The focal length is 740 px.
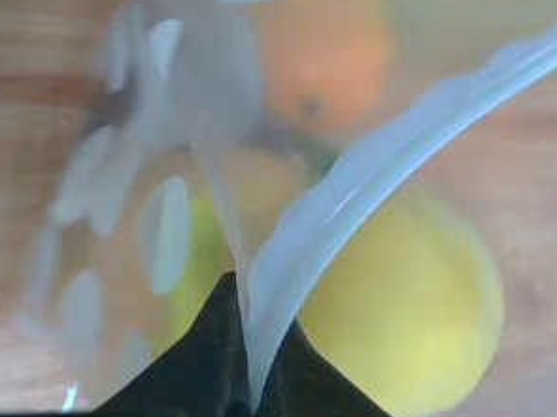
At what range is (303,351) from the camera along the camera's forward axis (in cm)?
10.4

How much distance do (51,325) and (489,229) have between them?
333mm

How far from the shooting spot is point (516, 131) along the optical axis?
554 millimetres

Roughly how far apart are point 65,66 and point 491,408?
1.363 ft

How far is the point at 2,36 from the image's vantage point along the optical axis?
0.321 metres

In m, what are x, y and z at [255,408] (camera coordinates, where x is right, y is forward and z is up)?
(-0.003, 0.086, -0.023)

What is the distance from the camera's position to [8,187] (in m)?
0.330

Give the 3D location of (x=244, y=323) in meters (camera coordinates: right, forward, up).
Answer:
(-0.005, 0.117, -0.018)

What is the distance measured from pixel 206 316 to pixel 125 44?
0.827ft

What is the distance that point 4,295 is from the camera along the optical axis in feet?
1.093

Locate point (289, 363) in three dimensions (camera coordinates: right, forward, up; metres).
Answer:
(0.001, 0.100, -0.021)

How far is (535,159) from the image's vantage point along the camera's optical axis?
0.572 m

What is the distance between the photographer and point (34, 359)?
0.345 m

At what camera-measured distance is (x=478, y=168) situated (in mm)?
532

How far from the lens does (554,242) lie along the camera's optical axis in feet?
1.965
